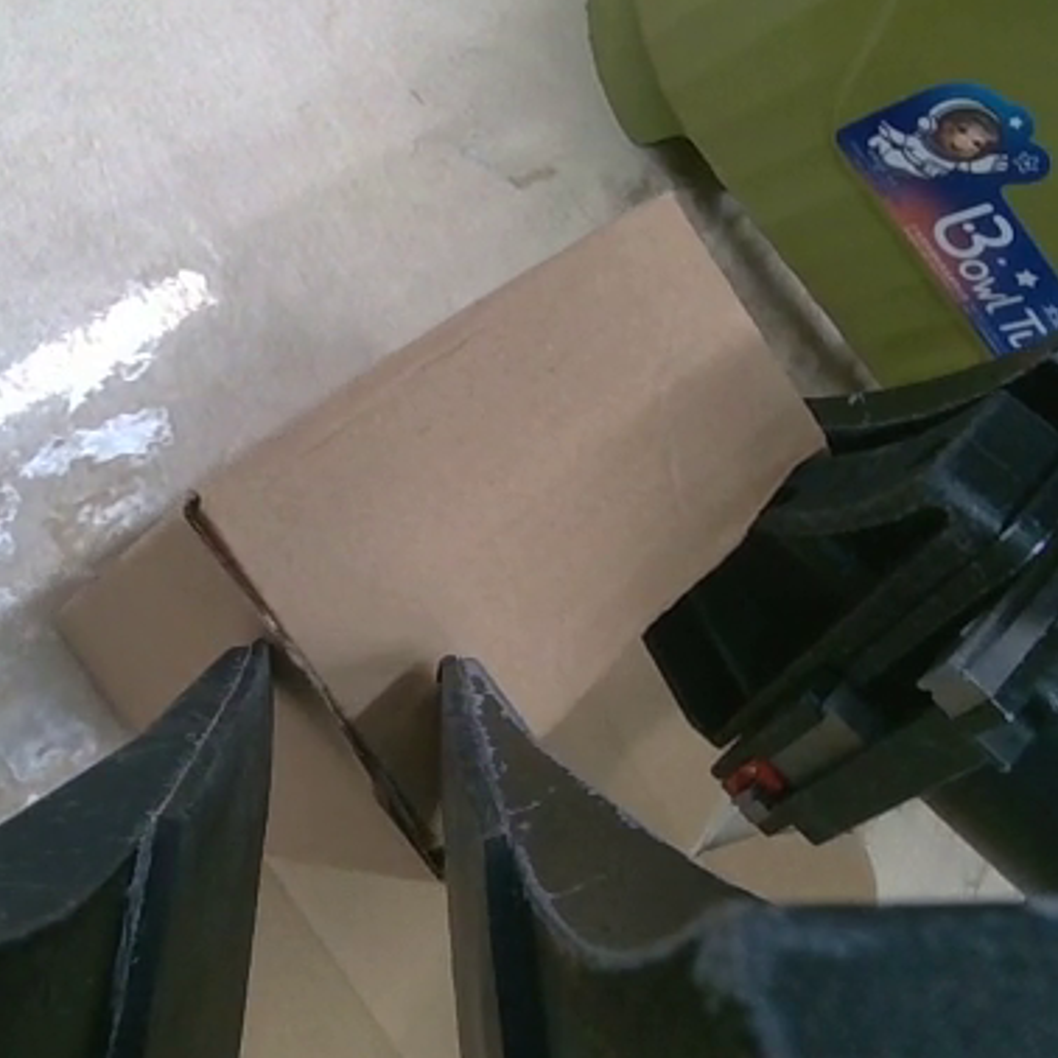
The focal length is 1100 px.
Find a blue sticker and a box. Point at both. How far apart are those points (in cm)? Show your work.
Blue sticker: pixel (941, 152), depth ≈ 26.7 cm
Box: pixel (513, 494), depth ≈ 16.1 cm
Gap across the image ≈ 14.3 cm
Depth gap = 26.7 - 16.1 = 10.6 cm
Straight-line distance = √(gap across the image² + depth gap²) = √(14.3² + 10.6²) = 17.8 cm
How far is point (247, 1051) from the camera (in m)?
0.23
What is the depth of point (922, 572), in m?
0.15
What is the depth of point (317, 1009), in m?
0.24
